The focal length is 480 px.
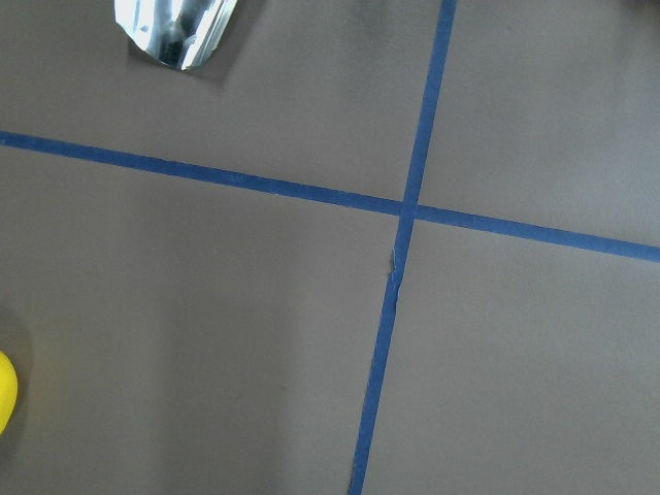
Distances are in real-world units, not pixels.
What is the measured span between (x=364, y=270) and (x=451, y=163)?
0.309 feet

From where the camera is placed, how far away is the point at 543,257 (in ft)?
1.07

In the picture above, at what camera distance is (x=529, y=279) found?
32.8cm

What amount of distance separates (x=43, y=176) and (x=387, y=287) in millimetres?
253

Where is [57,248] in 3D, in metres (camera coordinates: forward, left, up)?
(0.336, 0.194, -0.001)

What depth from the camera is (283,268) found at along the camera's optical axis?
33.3 cm

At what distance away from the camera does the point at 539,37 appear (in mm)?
320

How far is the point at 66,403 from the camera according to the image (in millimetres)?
342

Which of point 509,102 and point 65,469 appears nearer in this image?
point 509,102

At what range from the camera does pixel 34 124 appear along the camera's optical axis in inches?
13.08

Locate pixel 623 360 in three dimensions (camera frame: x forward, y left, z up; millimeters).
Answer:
(330, -203, -79)

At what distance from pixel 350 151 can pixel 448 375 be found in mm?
171

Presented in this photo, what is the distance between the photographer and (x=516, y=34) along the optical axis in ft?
1.05

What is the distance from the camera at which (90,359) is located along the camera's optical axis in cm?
34.0

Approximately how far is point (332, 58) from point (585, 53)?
0.17 meters

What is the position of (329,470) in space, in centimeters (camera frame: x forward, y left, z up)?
(33.9, 0.1, -16.0)

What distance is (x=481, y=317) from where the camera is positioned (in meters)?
0.33

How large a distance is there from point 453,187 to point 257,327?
0.549ft

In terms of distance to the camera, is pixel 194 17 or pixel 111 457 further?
pixel 111 457

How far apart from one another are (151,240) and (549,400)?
0.30 m

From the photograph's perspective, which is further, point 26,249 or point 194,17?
point 26,249
